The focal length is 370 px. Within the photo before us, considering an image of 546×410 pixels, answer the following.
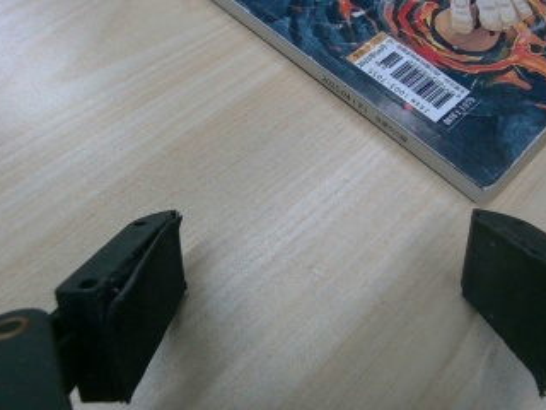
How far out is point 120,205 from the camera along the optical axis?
11.7 centimetres

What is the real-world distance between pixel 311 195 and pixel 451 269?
4.6 centimetres

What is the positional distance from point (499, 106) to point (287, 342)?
10.0 centimetres

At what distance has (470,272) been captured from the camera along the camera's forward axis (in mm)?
84

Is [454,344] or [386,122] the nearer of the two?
[454,344]

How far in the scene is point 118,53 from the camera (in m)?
0.147

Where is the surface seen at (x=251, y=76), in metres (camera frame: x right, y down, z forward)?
(-0.008, -0.048, 0.139)

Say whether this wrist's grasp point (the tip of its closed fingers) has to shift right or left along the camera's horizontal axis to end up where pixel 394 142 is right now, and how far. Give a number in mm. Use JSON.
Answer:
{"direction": "right", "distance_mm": 25}

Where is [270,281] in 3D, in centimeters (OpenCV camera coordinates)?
(-0.1, 2.1, 10.4)

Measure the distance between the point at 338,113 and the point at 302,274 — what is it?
59 mm

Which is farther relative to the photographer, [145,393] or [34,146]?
[34,146]

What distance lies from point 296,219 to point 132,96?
7.7cm

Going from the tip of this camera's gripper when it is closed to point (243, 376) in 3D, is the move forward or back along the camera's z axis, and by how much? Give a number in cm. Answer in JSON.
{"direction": "back", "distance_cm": 1.9}

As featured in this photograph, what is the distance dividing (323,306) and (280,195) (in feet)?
0.119

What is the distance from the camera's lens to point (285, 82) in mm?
137

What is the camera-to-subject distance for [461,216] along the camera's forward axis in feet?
0.362

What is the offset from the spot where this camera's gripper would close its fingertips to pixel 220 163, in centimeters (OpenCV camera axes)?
(-3.3, -2.1, 1.0)

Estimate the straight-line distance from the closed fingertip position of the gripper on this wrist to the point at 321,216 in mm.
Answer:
4

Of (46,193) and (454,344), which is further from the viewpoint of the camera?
(46,193)

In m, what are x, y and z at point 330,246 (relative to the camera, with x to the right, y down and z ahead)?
(0.017, 0.012, 0.108)

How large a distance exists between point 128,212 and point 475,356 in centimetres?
10.6

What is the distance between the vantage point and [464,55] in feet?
0.416

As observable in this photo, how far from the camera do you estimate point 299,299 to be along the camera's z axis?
0.333ft

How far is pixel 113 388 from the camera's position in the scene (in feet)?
0.210

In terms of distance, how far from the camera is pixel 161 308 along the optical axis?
0.259 ft
